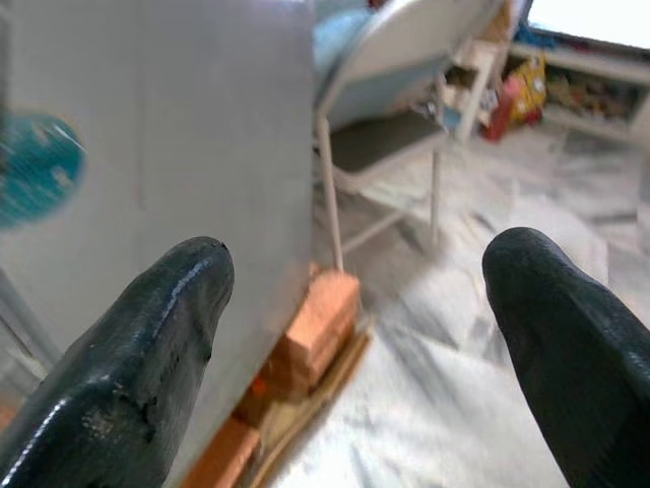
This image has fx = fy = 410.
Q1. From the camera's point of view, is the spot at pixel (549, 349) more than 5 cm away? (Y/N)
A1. Y.

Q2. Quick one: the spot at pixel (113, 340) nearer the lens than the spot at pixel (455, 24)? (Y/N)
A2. Y.

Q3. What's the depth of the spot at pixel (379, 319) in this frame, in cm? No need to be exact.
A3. Approximately 102 cm.

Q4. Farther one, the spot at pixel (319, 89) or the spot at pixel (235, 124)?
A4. the spot at pixel (319, 89)

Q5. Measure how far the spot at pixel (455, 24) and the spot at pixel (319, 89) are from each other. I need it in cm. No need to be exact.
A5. approx 31 cm

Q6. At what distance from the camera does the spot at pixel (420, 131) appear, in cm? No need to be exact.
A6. That's 96 cm.

